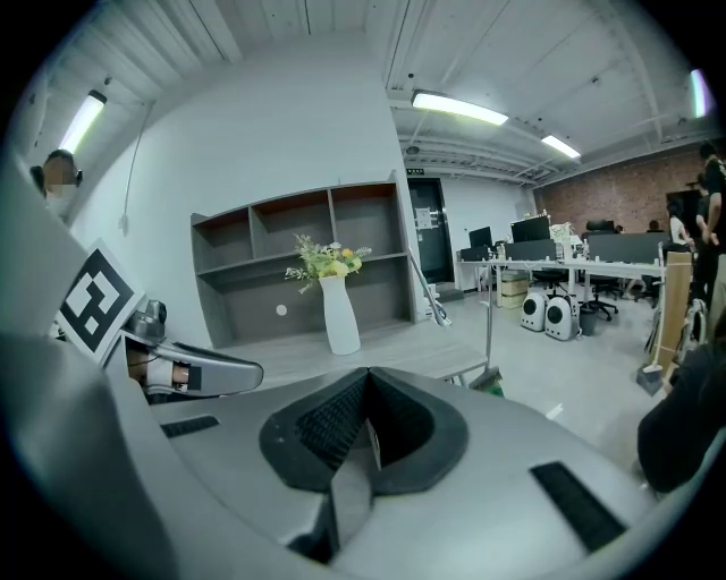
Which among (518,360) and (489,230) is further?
(489,230)

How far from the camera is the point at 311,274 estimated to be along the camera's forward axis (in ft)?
1.649

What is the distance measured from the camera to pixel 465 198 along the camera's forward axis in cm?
344.4

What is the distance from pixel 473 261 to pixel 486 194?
80.65 inches

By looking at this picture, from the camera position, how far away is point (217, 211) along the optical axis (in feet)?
2.082

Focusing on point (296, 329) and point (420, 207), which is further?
point (420, 207)

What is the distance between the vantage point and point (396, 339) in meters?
0.545

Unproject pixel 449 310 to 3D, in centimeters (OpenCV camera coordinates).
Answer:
(142.5, 43.3, 273.1)

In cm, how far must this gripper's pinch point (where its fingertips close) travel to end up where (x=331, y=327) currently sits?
40.4

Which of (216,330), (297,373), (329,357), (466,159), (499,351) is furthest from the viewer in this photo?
(466,159)

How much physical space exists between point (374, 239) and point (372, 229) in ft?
0.151

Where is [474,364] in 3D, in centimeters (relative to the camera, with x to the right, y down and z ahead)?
(24.8, 18.0, 33.3)

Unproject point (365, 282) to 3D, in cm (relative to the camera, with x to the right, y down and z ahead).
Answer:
(-0.2, -1.3, 74.5)

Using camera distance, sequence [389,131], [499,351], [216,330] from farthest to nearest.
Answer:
[499,351] → [389,131] → [216,330]

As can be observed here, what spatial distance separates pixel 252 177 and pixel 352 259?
0.670 meters

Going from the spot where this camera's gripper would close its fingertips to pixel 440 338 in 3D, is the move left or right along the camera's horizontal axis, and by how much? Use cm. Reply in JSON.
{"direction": "right", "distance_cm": 23.9}

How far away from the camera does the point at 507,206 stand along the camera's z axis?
11.299ft

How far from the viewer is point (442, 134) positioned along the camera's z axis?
81.36 inches

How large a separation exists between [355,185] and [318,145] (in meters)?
0.356

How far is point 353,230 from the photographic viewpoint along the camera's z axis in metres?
0.715

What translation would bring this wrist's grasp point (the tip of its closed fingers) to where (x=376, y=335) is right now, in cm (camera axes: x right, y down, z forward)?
(4.3, 12.9, 49.5)

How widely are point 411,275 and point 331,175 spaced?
0.565 m

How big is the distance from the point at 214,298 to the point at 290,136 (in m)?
0.861

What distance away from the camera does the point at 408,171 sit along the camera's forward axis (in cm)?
274.9

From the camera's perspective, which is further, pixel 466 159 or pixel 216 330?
pixel 466 159

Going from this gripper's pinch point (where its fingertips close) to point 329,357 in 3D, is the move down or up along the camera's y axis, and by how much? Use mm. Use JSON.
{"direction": "down", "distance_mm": 164}

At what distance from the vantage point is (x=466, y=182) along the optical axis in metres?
3.419
